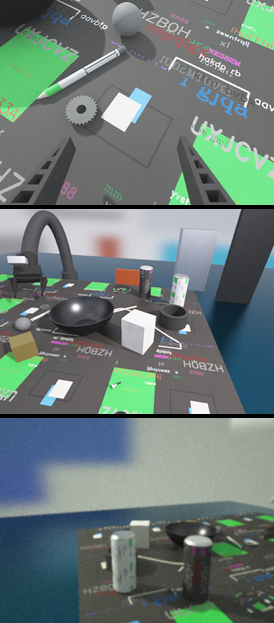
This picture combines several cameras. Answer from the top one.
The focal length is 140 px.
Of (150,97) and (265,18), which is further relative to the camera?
(265,18)

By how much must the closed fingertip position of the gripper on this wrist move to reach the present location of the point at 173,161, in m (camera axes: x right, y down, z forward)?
(0.046, 0.029, 0.034)

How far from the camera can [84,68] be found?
169mm

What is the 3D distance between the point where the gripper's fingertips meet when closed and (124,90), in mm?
79

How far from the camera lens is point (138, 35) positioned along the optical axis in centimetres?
20.7

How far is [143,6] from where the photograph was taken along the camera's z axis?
0.766ft

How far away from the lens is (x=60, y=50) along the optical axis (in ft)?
0.620

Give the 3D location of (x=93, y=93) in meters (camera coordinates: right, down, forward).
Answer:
(-0.052, -0.011, 0.167)

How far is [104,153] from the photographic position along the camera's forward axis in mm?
141

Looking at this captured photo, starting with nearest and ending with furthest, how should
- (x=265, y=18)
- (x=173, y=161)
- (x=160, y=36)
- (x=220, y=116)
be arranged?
1. (x=173, y=161)
2. (x=220, y=116)
3. (x=160, y=36)
4. (x=265, y=18)

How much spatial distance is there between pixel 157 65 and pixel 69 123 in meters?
0.130

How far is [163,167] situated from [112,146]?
2.17 inches

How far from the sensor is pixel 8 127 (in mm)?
147

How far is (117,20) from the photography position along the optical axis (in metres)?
0.176

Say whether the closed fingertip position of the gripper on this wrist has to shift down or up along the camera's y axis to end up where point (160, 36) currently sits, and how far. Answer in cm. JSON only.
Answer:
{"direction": "up", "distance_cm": 13.1}

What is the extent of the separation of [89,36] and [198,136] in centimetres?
19.7

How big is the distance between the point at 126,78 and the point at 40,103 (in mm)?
103

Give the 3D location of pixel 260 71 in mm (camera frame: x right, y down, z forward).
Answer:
(170, -43, 193)

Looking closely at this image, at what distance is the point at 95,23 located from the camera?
21.2 centimetres

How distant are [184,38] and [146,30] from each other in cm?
5.9

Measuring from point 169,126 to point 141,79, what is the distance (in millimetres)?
68

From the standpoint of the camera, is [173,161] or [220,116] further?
[220,116]

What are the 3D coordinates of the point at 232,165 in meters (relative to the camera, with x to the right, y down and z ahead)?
(0.098, 0.065, 0.143)

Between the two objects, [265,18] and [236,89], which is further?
[265,18]

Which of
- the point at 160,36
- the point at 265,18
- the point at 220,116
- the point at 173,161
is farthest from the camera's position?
the point at 265,18

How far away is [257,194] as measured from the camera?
0.440 feet
